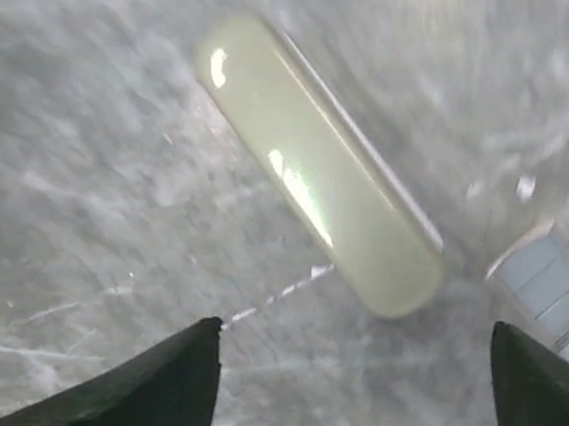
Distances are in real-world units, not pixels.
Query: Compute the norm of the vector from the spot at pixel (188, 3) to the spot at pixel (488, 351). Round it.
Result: ~17 cm
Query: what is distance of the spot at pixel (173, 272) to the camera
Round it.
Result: Roughly 25 cm from the viewpoint.
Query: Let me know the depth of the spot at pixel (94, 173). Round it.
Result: It's roughly 24 cm from the lens.
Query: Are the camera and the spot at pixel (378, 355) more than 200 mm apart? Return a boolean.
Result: true
